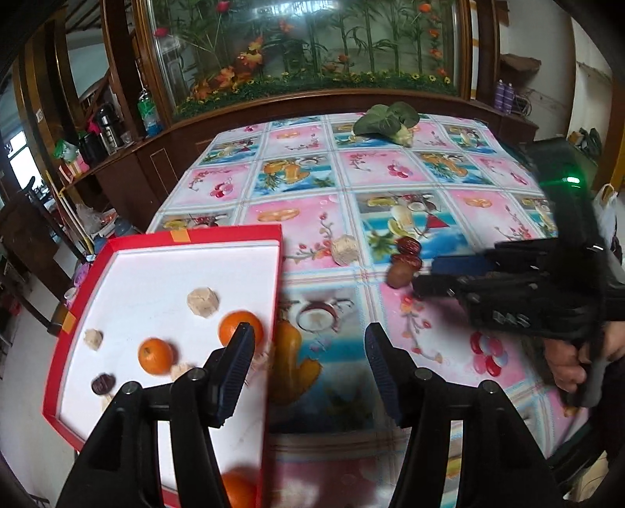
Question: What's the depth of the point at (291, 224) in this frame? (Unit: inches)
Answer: 11.4 inches

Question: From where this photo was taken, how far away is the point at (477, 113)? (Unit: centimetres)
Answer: 98.0 centimetres

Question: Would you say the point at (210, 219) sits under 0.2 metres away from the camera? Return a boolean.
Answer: False

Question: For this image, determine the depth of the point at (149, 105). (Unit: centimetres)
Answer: 91.0 centimetres

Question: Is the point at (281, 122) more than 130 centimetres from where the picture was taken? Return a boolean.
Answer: False

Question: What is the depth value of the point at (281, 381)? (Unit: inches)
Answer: 6.6 inches

